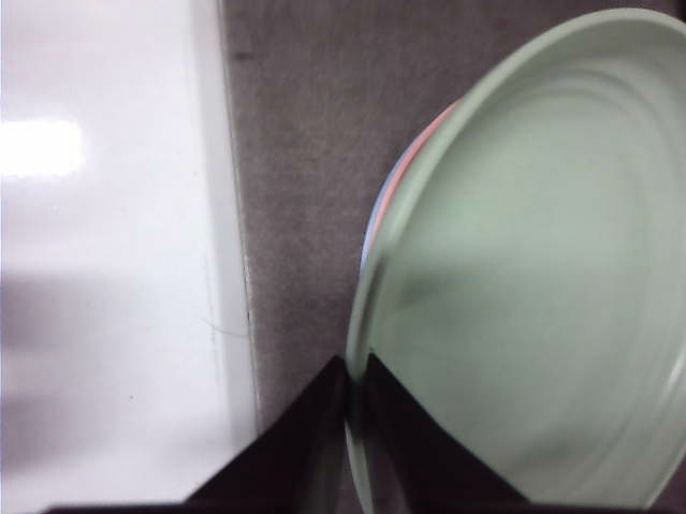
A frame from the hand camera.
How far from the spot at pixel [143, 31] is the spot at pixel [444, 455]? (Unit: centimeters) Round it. Around 22 centimeters
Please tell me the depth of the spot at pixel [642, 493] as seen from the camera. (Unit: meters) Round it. Around 0.20 meters
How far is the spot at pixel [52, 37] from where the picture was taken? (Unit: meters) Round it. Around 0.21 meters
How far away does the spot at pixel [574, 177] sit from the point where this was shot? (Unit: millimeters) Around 167 millimeters
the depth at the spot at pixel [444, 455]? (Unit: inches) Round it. Around 3 inches
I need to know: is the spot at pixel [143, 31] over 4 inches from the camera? Yes
